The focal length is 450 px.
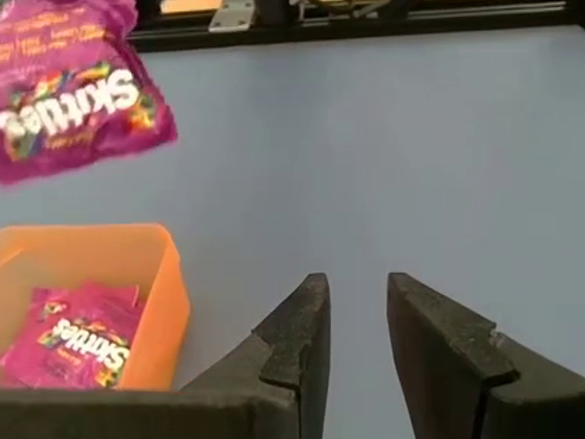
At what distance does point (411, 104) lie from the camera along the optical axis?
1.455 feet

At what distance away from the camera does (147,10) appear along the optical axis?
20.9cm

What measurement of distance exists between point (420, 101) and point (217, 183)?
21.7 cm

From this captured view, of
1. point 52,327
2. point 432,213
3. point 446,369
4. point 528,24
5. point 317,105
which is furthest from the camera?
point 528,24

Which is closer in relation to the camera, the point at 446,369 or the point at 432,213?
the point at 446,369

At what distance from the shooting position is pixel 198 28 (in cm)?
58.1

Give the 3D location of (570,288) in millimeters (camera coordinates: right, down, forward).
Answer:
(180, 45, 283)

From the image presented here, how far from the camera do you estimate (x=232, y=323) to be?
301 millimetres

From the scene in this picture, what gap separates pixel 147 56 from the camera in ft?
1.92

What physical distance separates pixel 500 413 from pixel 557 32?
1.911 ft

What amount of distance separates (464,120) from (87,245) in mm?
334

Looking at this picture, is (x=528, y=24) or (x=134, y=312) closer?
(x=134, y=312)

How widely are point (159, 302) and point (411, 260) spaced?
6.69 inches

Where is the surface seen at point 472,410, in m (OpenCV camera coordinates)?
(0.025, 0.026, 0.060)

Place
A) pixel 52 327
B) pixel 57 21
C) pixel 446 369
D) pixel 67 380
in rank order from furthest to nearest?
1. pixel 52 327
2. pixel 67 380
3. pixel 57 21
4. pixel 446 369

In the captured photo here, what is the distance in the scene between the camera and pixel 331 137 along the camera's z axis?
422 millimetres

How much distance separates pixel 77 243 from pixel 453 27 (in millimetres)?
474

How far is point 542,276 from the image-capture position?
0.960 ft

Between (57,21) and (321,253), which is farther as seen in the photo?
(321,253)

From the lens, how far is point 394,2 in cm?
52.9

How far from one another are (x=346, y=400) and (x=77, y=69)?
213mm

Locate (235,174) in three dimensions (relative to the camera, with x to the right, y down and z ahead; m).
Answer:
(-0.050, -0.040, 0.405)

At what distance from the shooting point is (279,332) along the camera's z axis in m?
0.07
